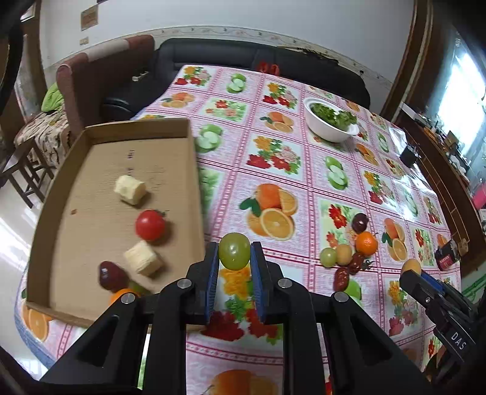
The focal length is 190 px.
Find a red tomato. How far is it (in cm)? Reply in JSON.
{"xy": [151, 222], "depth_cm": 17.5}
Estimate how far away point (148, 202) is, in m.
0.22
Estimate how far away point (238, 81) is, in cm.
44.3
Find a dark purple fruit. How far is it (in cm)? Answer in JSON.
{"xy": [114, 279], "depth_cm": 13.9}
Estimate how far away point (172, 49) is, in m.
1.10
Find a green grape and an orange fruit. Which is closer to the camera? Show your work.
Green grape: pixel (233, 244), depth ≈ 11.8 cm
Orange fruit: pixel (277, 225), depth ≈ 23.3 cm
Compare the depths: 11.8 < 23.3
Closer to the camera: green grape
